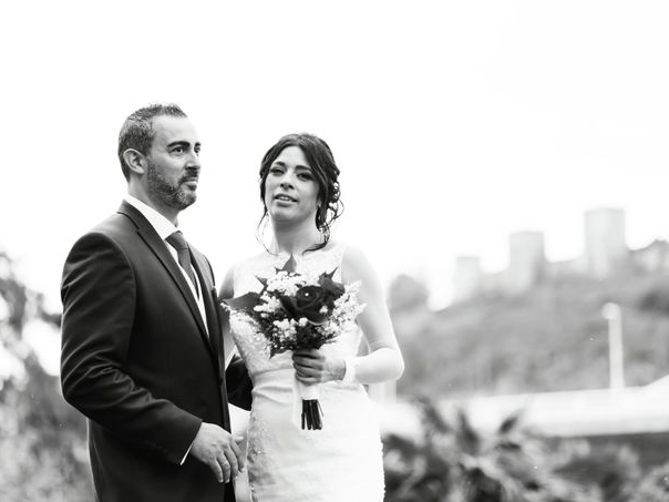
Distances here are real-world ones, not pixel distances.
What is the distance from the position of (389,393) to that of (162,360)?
65.3m

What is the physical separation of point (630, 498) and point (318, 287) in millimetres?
21019

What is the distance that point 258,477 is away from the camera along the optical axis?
16.3 feet

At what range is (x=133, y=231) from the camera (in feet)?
14.9

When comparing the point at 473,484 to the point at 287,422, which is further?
the point at 473,484

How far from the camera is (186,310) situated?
4.50 meters

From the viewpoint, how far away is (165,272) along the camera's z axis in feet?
14.8

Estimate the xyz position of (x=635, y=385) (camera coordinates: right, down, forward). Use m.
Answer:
(15.69, 6.99, 62.57)

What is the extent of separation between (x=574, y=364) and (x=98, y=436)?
63583 mm

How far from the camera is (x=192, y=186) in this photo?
4.69m

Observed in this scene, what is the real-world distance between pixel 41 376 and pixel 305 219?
1690 centimetres

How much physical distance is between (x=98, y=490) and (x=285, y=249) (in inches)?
55.6

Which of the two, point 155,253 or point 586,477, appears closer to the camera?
point 155,253

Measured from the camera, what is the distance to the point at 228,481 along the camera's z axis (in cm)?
455

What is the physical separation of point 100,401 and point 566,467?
23.2m

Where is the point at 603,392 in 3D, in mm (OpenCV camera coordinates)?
(9956, 5255, 44440)

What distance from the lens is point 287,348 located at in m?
4.54

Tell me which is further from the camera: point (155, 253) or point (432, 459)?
point (432, 459)

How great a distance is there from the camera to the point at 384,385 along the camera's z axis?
206 feet

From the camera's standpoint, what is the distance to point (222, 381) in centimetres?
463

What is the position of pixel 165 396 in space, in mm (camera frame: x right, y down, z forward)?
(-623, 535, 4421)

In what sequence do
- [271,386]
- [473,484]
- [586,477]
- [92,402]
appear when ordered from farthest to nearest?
[586,477], [473,484], [271,386], [92,402]

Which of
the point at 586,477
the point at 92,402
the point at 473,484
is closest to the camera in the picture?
the point at 92,402
